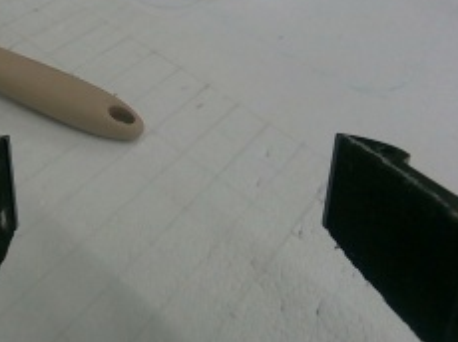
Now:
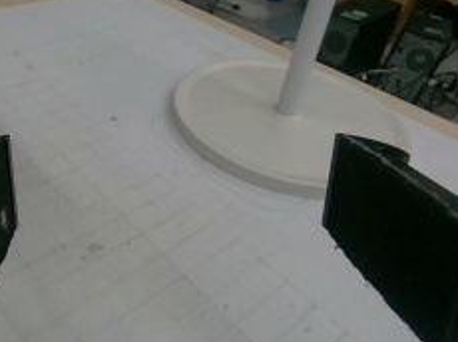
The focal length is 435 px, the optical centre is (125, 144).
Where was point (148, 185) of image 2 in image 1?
out of view
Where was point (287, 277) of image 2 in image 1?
[182, 65]
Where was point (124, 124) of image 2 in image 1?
out of view
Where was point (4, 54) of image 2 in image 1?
out of view
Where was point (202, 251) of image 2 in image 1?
[92, 50]
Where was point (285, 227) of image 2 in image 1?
[182, 22]
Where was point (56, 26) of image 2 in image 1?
out of view
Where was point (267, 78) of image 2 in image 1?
out of view
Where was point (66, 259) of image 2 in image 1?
out of view
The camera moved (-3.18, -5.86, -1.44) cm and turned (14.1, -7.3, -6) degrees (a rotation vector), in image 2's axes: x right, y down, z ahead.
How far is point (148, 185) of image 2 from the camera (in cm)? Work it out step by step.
In image 1: out of view, so can't triangulate
Depth ≈ 31.5 cm
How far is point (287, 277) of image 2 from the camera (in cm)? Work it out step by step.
In image 1: (182, 65)
Lens distortion: small
Corrected for the turn = (182, 65) rotated by (-14.1, 7.3, 6) degrees = (241, 182)
Disparity in y = 182 − 277 = -95 px
Pixels from centre = 182 − 144 = 38 px
Depth = (focal length × move down − pixels from centre × move ahead) / disparity = (435 × (-5.86) − 38 × (-1.44)) / (-95) = (-2549.1 − (-54.72)) / (-95) = -2494.38 / (-95) = 26.3 cm
